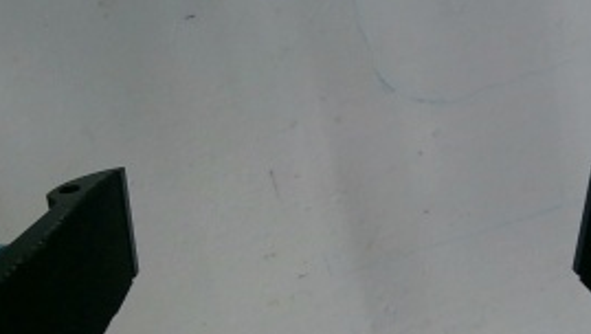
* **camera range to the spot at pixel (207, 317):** 10 in
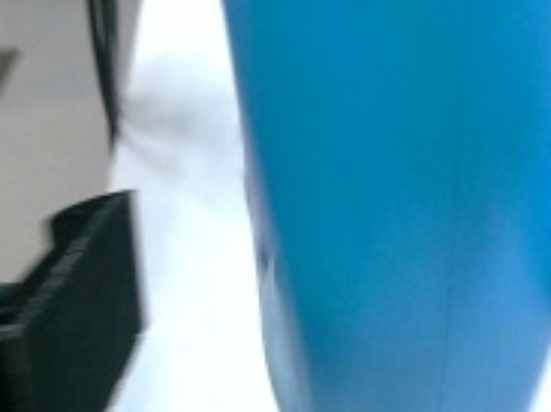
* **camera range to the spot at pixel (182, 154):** 13 in
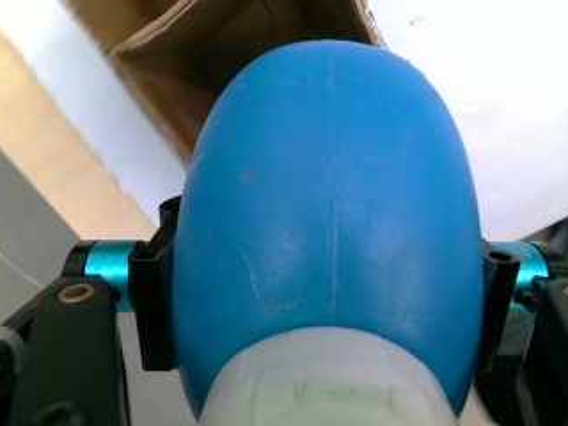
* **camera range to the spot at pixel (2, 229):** 43 in
